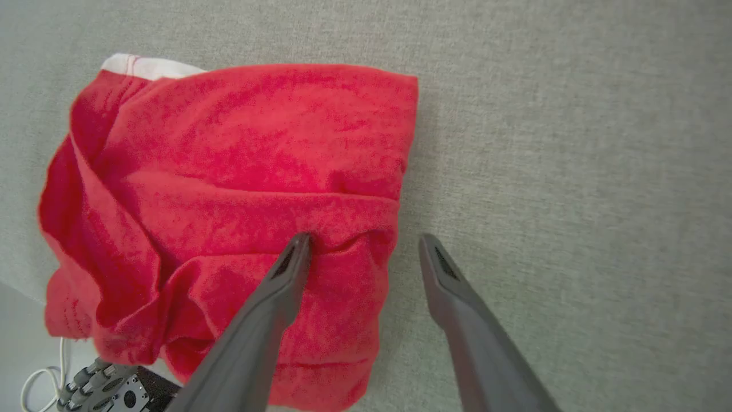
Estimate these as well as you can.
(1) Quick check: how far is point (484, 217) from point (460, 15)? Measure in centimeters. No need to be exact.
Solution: They're about 10 centimeters apart.
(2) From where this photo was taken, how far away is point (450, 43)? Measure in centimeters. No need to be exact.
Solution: Point (450, 43) sits about 13 centimeters away.
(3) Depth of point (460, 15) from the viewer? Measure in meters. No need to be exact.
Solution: 0.13 meters or so.
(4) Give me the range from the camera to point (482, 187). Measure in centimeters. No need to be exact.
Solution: About 13 centimeters.
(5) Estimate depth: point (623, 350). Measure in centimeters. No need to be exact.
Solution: I'd say 11 centimeters.
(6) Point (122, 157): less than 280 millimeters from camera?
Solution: Yes
